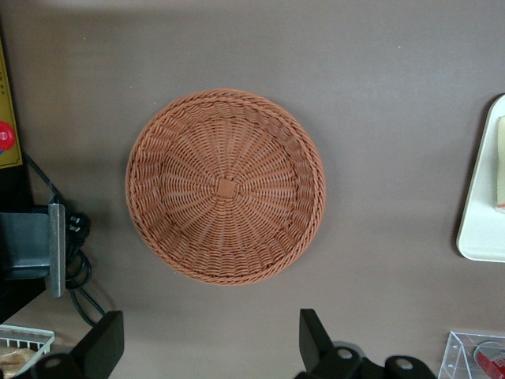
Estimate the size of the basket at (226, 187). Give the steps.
Physical size ~ 28.9 cm
Edge pixels: (126, 187), (324, 187)
Size in the image = 324 - 126 = 198 px
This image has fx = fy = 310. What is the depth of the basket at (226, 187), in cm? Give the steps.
Depth = focal length * physical size / size in the image = 310 * 28.9 / 198 = 45.2 cm
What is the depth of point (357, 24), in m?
0.430
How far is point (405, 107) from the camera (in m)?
0.453
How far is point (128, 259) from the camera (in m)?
0.537
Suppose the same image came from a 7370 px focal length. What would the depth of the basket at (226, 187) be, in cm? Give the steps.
Depth = focal length * physical size / size in the image = 7370 * 28.9 / 198 = 1075.7 cm
